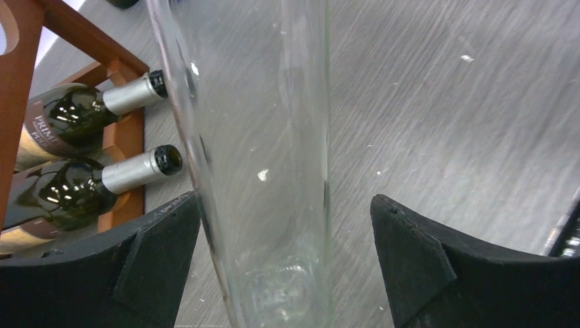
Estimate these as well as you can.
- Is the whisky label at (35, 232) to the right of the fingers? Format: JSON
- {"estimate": false}
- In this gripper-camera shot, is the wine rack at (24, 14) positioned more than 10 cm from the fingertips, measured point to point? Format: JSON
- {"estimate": true}
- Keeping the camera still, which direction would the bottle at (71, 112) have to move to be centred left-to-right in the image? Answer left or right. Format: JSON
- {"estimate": "right"}
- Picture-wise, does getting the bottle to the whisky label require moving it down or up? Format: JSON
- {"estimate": "down"}
